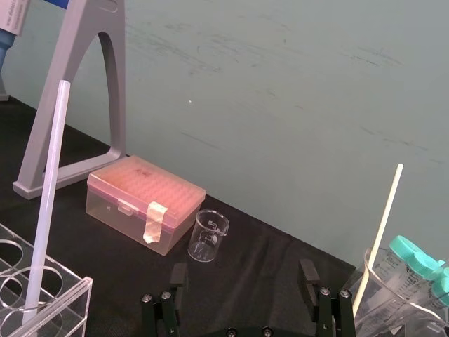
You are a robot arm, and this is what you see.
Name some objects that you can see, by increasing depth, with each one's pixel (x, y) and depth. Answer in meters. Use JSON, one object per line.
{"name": "white plastic rod", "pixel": [46, 204], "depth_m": 0.165}
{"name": "gray pipette stand", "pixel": [84, 20], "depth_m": 0.278}
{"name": "pink pipette tip box", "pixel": [148, 203], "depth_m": 0.293}
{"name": "small glass beaker", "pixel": [210, 229], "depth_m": 0.338}
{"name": "gray pipette stand", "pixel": [3, 96], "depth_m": 0.501}

